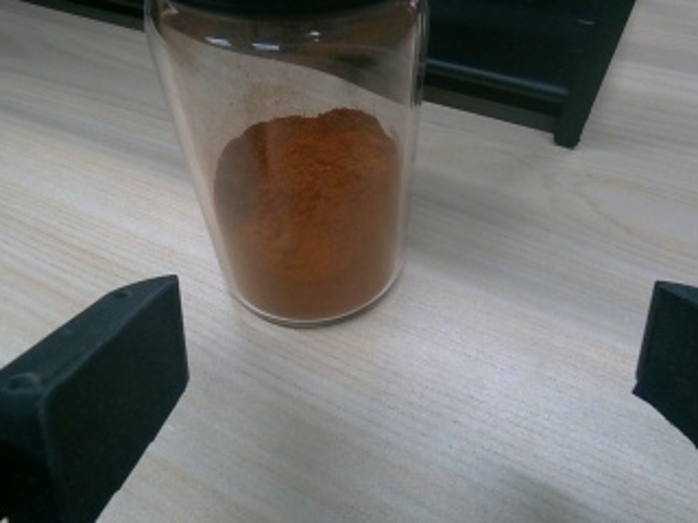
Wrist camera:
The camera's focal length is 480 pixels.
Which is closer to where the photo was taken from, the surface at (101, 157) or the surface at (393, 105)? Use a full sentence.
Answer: Between the surface at (393, 105) and the surface at (101, 157), the nearer to the camera turns out to be the surface at (393, 105).
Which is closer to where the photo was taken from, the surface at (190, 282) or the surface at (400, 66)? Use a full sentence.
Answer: Between the surface at (400, 66) and the surface at (190, 282), the nearer to the camera turns out to be the surface at (400, 66).
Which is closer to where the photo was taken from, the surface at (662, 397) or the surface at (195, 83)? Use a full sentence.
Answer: Between the surface at (195, 83) and the surface at (662, 397), the nearer to the camera turns out to be the surface at (662, 397).
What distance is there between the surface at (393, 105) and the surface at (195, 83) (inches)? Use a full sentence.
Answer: The straight-line distance between the surface at (393, 105) and the surface at (195, 83) is 2.0 inches.
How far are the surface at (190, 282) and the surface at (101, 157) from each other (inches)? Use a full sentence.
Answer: Going straight from the surface at (190, 282) to the surface at (101, 157) covers 4.2 inches.
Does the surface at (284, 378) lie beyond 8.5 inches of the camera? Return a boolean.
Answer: False
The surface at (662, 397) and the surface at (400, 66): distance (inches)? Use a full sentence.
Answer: The surface at (662, 397) and the surface at (400, 66) sit about 3.8 inches from each other.
